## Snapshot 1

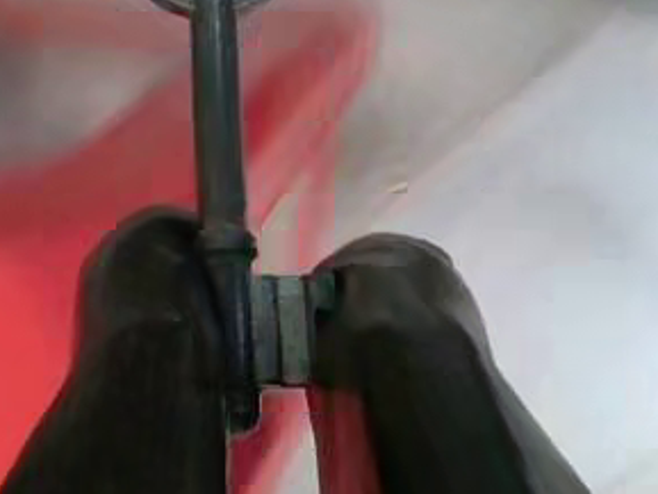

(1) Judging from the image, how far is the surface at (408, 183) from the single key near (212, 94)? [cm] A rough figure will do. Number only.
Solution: 61
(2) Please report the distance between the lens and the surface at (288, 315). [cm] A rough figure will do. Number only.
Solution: 9
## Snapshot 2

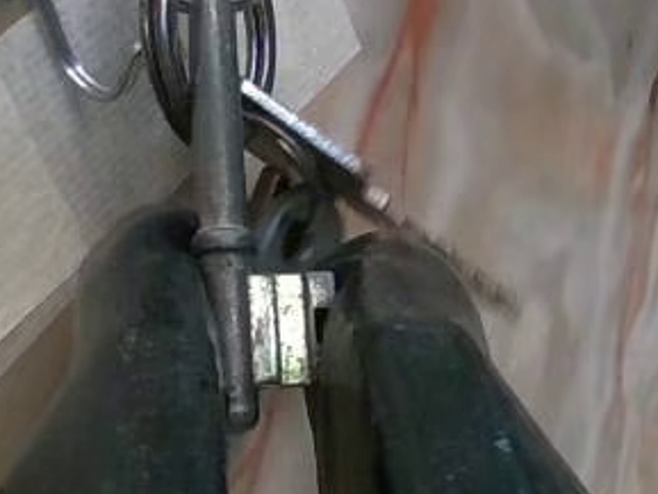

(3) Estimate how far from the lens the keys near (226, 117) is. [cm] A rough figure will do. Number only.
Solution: 10
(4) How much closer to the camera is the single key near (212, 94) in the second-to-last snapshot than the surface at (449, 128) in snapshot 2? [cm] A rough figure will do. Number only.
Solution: 11
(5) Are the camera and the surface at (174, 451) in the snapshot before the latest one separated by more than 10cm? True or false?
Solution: False.
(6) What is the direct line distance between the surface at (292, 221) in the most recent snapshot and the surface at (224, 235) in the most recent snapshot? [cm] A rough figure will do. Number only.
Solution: 2
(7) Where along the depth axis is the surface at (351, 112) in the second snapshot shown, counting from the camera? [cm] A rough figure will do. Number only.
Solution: 18
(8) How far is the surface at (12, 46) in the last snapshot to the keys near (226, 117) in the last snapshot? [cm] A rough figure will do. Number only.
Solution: 3
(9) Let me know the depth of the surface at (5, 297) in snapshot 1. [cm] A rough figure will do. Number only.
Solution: 28
